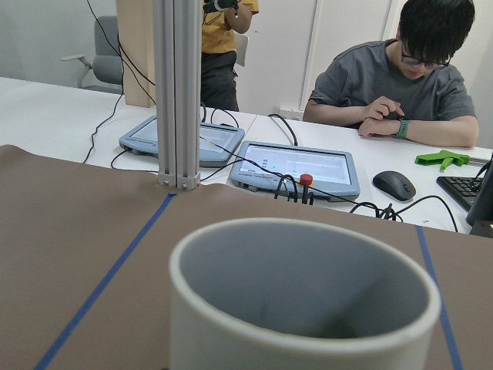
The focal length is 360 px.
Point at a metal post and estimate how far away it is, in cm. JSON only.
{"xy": [178, 92], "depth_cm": 52.3}
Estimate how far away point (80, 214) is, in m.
0.533
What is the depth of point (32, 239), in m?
0.479
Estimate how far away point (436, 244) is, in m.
0.535
